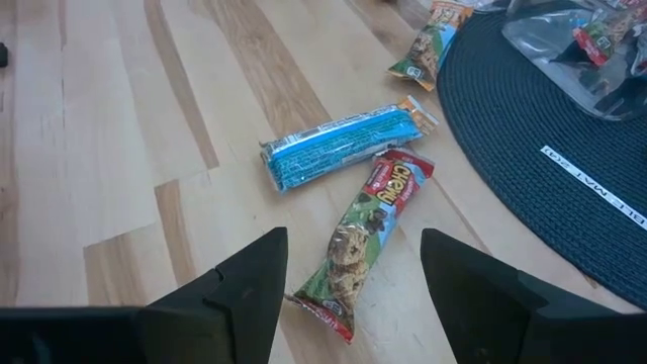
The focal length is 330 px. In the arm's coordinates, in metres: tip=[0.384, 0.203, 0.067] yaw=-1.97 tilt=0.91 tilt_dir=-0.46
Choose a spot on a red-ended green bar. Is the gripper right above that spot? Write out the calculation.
Red-ended green bar: at (366, 228)
Spot straight below the gripper: (336, 288)
Gap right in the image ≈ 0.018 m
Gap up in the image ≈ 0.036 m
Image right, in the arm's axes = (cos(yaw), sin(yaw)) = (cos(-1.97), sin(-1.97)) = (-0.389, -0.921)
Image up, in the arm's axes = (-sin(yaw), cos(yaw)) = (0.921, -0.389)
Move = gap right × image right + gap up × image up = 0.018 × (-0.389, -0.921) + 0.036 × (0.921, -0.389) = (0.026, -0.031) m
Goal = tip + move = (0.384, 0.203) + (0.026, -0.031) = (0.410, 0.172) m
Length of the move = √(0.026² + (-0.031)²) = 0.040 m
Lined up (within 0.02 m)? 0.040 ≥ 0.02, so no
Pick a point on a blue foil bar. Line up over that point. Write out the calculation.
Blue foil bar: at (339, 144)
Spot straight below the gripper: (336, 288)
Gap right in the image ≈ 0.004 m
Gap up in the image ≈ 0.097 m
Image right, in the arm's axes = (cos(yaw), sin(yaw)) = (cos(-1.97), sin(-1.97)) = (-0.389, -0.921)
Image up, in the arm's axes = (-sin(yaw), cos(yaw)) = (0.921, -0.389)
Move = gap right × image right + gap up × image up = 0.004 × (-0.389, -0.921) + 0.097 × (0.921, -0.389) = (0.088, -0.041) m
Goal = tip + move = (0.384, 0.203) + (0.088, -0.041) = (0.472, 0.162) m
Length of the move = √(0.088² + (-0.041)²) = 0.097 m
Lined up before moving (within 0.02 m)? 0.097 ≥ 0.02, so no
